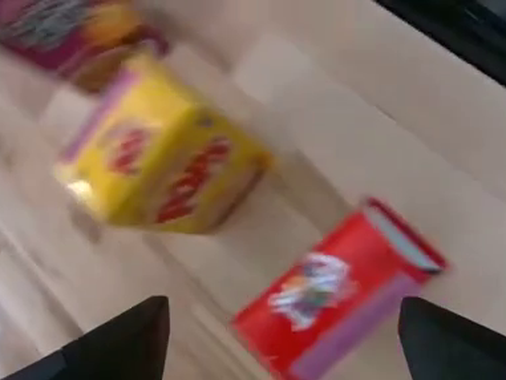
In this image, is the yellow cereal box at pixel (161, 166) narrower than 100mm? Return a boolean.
True

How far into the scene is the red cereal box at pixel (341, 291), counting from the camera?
Depth: 152mm.

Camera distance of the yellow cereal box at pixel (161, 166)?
About 192mm from the camera.

